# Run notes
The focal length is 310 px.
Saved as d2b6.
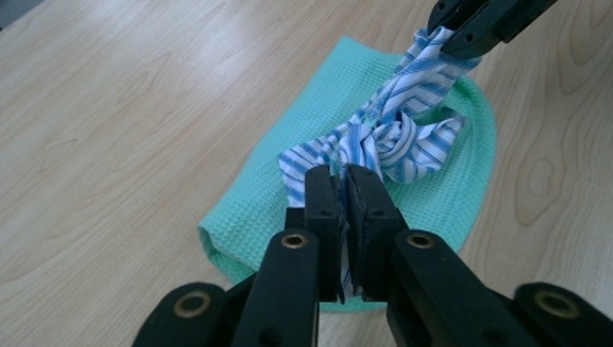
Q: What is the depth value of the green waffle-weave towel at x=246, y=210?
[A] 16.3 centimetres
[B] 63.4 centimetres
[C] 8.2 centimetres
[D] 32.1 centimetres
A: [A]
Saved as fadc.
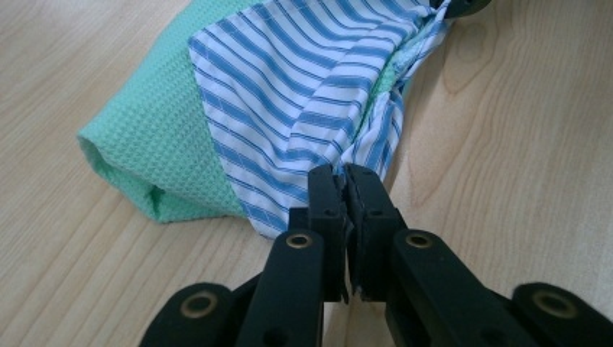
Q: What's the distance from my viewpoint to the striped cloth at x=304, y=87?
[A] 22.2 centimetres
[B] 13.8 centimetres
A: [B]
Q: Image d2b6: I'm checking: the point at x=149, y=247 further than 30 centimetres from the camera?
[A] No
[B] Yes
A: [A]
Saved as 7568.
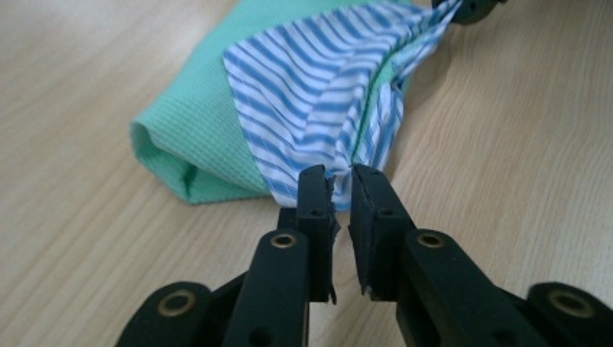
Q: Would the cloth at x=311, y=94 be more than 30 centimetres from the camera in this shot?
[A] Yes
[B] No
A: [B]
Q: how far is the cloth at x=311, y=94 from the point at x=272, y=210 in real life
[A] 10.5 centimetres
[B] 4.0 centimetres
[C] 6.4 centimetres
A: [C]
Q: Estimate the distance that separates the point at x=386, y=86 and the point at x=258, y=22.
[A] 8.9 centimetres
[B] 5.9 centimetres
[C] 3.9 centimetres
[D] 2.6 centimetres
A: [A]
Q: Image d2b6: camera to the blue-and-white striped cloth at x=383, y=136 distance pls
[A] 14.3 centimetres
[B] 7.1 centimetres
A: [A]
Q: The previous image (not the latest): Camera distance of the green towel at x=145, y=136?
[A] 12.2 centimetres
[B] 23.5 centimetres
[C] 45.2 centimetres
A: [A]
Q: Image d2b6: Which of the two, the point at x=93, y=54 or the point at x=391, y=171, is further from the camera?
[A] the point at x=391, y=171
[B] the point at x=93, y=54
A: [B]
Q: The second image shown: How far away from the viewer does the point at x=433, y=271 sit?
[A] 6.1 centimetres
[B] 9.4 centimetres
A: [A]
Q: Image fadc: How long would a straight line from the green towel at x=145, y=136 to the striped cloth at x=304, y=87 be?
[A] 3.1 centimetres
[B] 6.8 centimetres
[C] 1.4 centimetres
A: [B]
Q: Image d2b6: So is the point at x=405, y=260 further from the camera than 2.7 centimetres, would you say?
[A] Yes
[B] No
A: [A]
